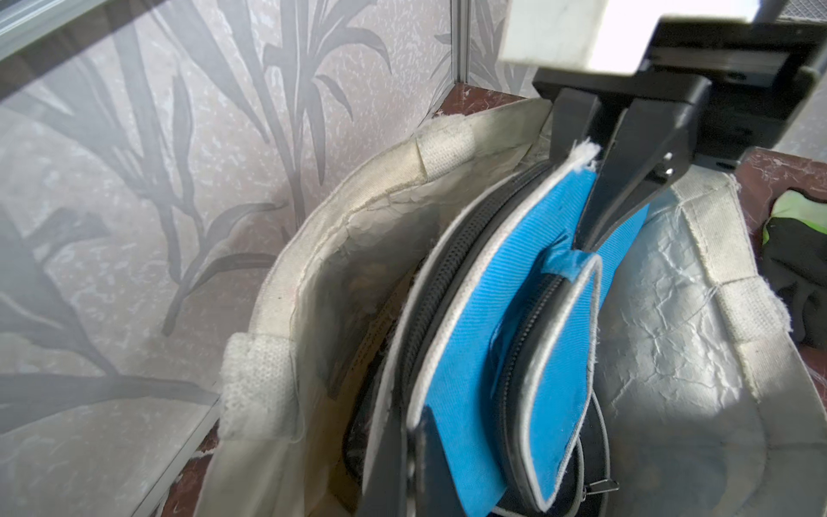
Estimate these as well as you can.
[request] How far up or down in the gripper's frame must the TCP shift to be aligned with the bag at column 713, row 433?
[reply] 4.3 in down
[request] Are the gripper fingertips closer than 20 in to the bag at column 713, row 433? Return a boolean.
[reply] True
